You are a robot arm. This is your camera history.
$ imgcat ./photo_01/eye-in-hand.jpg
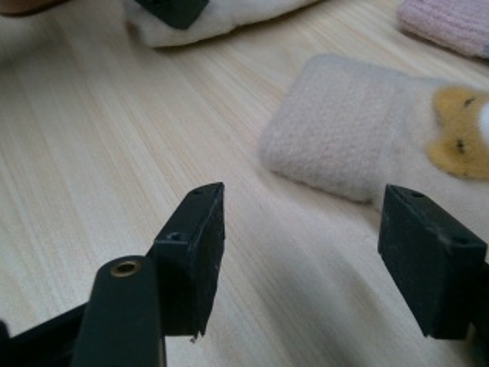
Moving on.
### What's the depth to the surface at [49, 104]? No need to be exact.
201 millimetres

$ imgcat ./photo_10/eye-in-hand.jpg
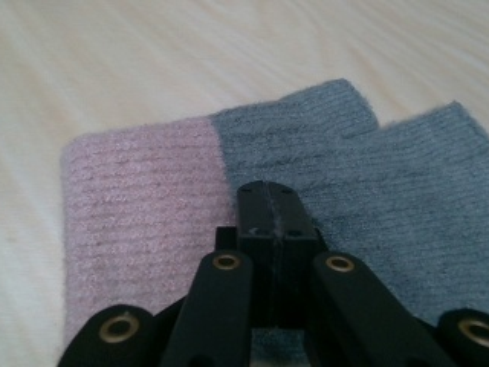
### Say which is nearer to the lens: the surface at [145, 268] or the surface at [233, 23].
the surface at [145, 268]

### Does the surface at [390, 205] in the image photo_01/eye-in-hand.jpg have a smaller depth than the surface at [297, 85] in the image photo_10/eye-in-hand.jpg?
yep

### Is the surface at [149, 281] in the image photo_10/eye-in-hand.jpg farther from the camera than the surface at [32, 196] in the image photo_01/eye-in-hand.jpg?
nope

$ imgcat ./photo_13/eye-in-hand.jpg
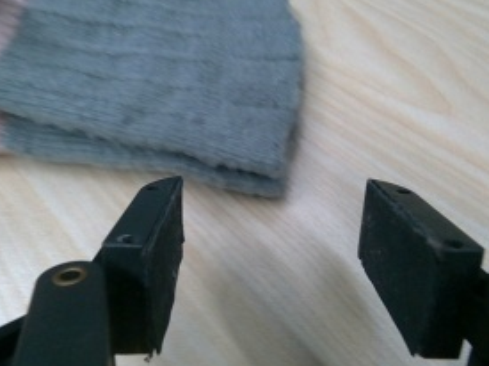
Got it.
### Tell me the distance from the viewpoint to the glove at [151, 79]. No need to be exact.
145 millimetres

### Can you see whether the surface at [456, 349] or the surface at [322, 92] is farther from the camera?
the surface at [322, 92]

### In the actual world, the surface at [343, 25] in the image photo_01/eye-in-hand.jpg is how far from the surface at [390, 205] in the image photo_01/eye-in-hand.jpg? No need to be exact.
154 millimetres

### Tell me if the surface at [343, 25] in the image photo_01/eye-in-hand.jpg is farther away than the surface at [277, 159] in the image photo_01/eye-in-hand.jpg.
yep

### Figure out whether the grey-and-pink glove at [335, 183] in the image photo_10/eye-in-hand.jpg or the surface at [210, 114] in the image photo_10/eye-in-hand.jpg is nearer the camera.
the grey-and-pink glove at [335, 183] in the image photo_10/eye-in-hand.jpg

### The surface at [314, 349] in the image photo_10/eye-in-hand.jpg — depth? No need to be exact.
70 millimetres

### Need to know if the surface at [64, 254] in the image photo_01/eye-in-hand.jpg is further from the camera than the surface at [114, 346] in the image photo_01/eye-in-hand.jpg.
yep

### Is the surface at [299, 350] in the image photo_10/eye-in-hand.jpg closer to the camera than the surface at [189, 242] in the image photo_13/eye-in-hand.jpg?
yep

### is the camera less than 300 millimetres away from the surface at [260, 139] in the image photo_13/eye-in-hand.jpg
yep

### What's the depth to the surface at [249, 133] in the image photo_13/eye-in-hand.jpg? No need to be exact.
134 millimetres

